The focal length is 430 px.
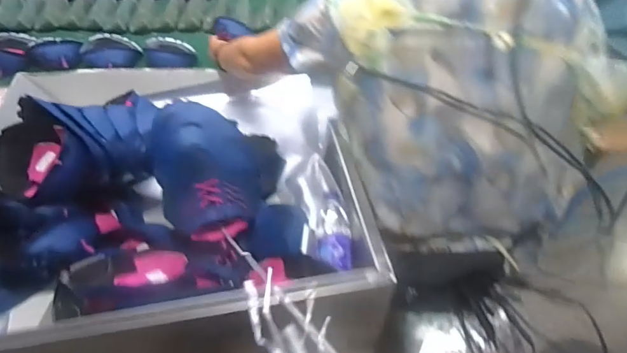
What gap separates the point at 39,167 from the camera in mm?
688

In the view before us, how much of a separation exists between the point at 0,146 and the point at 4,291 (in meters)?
0.25

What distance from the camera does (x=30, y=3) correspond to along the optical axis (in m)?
1.46

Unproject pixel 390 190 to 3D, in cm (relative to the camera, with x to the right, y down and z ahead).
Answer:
(12.2, 2.3, 67.8)

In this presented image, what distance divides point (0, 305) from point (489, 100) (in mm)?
843

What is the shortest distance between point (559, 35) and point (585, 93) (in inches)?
3.70

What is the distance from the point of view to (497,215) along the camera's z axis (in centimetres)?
69.2

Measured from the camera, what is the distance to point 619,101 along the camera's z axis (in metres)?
0.60

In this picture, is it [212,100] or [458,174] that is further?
[212,100]

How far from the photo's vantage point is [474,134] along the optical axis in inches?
23.80

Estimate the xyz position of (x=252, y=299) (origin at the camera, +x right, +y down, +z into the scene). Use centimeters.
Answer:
(-7.3, 14.6, 51.2)

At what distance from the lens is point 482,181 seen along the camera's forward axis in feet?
2.13

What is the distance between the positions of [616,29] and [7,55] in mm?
1735

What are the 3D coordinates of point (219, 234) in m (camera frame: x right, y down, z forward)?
(-0.146, 0.090, 0.663)

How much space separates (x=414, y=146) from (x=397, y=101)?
0.07 m

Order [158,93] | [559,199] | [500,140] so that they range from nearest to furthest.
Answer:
[500,140] < [559,199] < [158,93]

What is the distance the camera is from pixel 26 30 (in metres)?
1.40

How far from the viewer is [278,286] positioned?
0.55m

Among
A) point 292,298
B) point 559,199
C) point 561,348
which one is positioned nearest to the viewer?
point 292,298

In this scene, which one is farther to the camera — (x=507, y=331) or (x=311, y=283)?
(x=507, y=331)

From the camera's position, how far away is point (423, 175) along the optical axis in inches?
25.45

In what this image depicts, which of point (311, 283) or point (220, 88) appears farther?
point (220, 88)

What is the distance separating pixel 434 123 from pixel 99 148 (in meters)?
0.53
